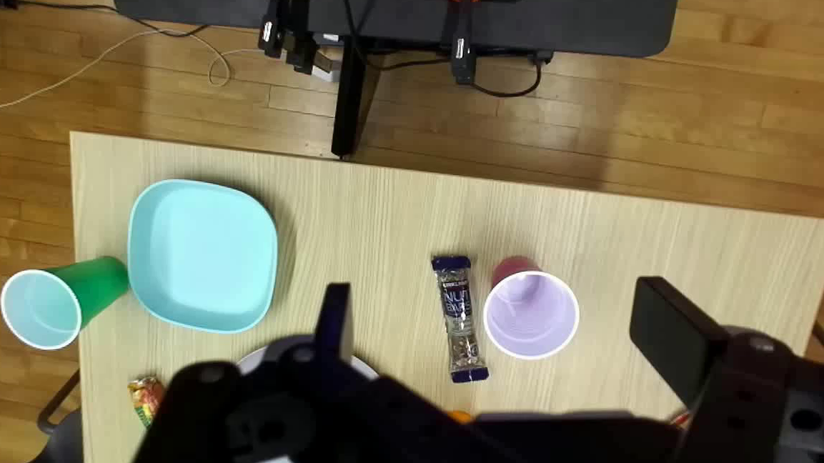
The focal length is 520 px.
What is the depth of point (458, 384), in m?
0.667
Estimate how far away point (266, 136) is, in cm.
137.1
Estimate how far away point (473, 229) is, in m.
0.625
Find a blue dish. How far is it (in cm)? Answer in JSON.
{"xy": [205, 256], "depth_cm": 66.3}
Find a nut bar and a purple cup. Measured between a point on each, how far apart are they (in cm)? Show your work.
Nut bar: pixel (460, 321), depth ≈ 63.5 cm
Purple cup: pixel (532, 315), depth ≈ 59.2 cm
Difference across the image ≈ 7.7 cm
Depth difference = 63.5 - 59.2 = 4.3 cm
Total distance = √(difference across the image² + depth difference²) = √(7.7² + 4.3²) = 8.8 cm
